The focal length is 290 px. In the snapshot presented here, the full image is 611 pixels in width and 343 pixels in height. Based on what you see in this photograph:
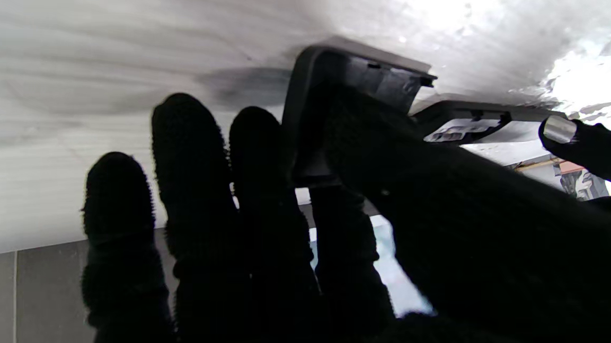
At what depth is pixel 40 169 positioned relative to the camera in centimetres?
10.1

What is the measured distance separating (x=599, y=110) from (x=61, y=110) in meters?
0.368

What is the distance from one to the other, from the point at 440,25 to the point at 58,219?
0.248 metres

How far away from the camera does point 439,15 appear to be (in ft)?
0.233

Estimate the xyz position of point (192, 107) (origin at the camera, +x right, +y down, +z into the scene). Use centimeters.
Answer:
(-3.1, -1.8, 7.7)

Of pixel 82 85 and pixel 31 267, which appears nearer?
pixel 82 85

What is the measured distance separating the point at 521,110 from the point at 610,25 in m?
0.078

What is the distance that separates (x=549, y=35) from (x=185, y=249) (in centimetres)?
13.1

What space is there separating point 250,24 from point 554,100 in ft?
0.682

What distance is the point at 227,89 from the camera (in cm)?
8.1

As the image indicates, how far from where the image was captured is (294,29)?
0.207 feet

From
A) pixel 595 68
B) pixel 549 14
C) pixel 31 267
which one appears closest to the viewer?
pixel 549 14

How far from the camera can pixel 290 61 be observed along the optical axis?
0.075 m

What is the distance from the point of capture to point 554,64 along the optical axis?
4.86 inches

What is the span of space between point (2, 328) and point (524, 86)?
51.9cm

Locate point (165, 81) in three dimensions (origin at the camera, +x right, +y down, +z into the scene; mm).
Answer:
(-35, -22, 70)

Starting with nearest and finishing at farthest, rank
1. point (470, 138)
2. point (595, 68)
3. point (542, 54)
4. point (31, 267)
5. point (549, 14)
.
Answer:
point (549, 14) → point (542, 54) → point (595, 68) → point (470, 138) → point (31, 267)

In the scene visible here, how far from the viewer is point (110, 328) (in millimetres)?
80

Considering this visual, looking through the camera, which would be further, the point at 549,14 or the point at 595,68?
the point at 595,68

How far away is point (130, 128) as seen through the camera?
89 millimetres

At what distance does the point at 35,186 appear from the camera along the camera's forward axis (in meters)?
0.118

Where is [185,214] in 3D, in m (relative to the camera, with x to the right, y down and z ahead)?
(-0.034, 0.012, 0.080)

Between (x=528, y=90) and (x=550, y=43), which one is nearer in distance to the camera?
(x=550, y=43)
